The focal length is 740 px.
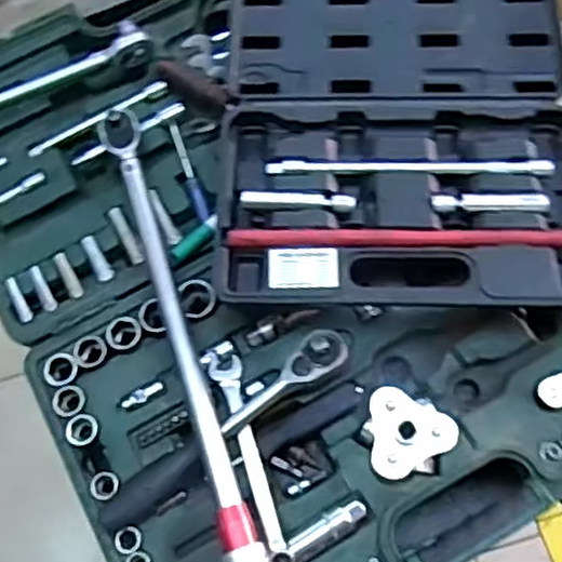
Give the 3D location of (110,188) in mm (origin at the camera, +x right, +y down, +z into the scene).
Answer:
(-174, -94, 747)

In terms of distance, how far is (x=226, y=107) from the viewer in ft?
2.360

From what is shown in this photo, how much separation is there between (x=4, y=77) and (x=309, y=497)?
551mm

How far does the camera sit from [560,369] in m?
0.644

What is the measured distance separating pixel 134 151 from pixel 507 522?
0.468 metres

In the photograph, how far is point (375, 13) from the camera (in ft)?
2.446

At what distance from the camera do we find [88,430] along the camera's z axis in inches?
25.66

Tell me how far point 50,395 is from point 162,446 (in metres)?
0.109

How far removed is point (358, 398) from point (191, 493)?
164 mm

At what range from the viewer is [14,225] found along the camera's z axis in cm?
73.9

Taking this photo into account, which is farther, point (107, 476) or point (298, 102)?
point (298, 102)

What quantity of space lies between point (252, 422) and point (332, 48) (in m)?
0.378

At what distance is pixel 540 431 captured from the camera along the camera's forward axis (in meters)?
0.622

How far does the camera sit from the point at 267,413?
0.639 m

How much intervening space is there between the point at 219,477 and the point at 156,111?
1.259ft

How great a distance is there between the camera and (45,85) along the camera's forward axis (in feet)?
2.547

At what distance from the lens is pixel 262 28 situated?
74.2 cm

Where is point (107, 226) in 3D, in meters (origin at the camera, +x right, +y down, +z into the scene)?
(-0.170, -0.053, 0.716)

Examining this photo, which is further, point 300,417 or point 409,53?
point 409,53

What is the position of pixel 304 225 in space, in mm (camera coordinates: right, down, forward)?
(20, -48, 636)
